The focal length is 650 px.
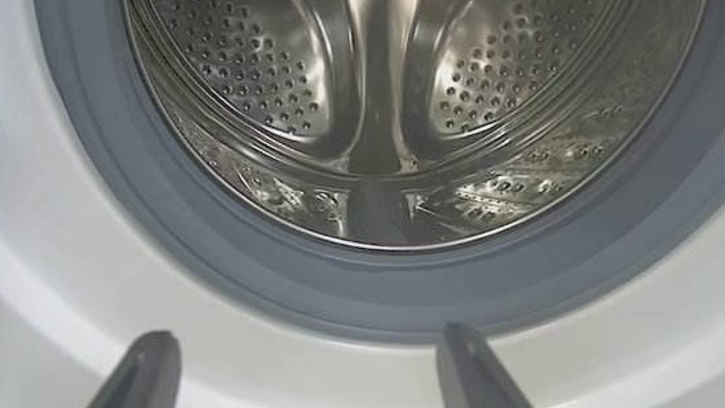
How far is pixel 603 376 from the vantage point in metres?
0.374

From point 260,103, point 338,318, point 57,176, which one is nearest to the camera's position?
point 57,176

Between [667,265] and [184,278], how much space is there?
24.7cm

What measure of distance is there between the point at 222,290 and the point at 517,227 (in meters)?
0.168

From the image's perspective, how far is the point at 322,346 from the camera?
35.8 centimetres

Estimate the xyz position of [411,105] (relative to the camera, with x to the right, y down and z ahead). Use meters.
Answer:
(0.045, -0.091, 0.613)

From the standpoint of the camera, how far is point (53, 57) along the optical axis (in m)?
0.256

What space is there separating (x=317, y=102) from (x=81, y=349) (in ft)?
1.085

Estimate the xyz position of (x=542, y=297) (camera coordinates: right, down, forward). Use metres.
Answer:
(0.094, 0.049, 0.346)

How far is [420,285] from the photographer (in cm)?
35.7

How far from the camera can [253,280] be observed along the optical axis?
330 millimetres

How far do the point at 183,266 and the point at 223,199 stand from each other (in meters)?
0.051

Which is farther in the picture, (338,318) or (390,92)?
(390,92)

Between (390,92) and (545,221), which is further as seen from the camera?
(390,92)

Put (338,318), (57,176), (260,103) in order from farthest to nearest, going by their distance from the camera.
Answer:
1. (260,103)
2. (338,318)
3. (57,176)

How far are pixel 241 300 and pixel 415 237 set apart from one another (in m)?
0.109

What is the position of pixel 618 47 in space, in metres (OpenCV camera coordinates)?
(0.221, -0.136, 0.580)

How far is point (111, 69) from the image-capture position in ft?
0.869

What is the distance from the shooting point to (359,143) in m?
0.617

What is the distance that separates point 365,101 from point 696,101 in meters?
0.331

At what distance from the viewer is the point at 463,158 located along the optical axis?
2.093ft

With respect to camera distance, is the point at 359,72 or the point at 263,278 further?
the point at 359,72

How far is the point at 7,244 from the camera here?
11.89 inches
